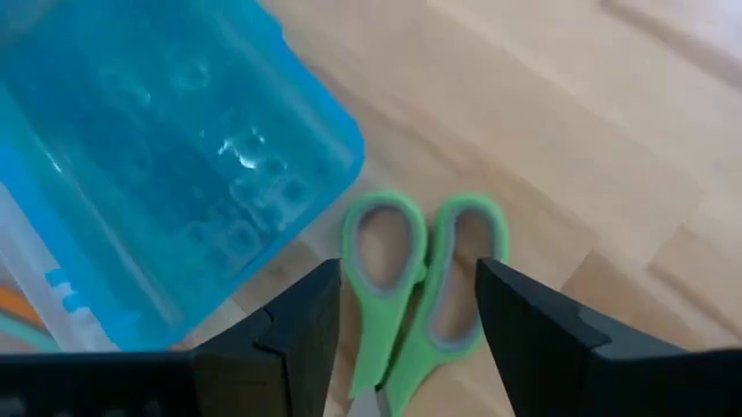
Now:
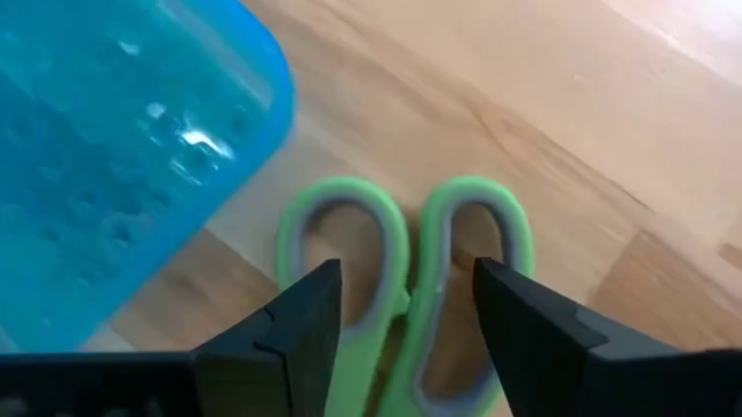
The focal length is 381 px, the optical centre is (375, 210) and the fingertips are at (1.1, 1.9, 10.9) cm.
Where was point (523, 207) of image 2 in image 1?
[505, 219]
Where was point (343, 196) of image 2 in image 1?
[385, 203]
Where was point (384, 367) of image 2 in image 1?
[408, 315]
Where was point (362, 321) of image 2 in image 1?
[395, 286]
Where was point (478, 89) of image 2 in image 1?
[482, 147]
